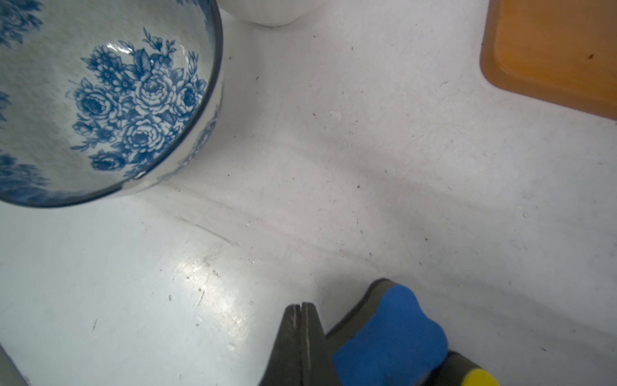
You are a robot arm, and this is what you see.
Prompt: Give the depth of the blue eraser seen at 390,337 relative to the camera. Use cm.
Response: 10.3 centimeters.

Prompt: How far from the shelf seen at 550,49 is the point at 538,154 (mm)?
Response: 66 millimeters.

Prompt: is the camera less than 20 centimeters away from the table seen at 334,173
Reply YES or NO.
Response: YES.

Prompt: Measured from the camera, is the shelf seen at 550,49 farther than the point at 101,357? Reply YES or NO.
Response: YES.

